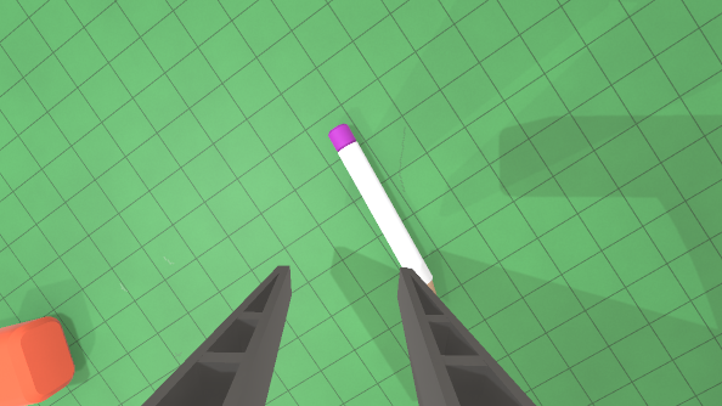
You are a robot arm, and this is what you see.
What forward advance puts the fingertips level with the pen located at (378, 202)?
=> 2.8 centimeters
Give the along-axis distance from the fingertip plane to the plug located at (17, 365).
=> 0.5 centimeters
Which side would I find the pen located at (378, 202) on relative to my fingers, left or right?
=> right
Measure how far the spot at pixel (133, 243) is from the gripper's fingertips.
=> 11.5 centimeters
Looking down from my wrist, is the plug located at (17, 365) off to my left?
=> yes
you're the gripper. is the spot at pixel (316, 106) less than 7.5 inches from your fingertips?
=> yes
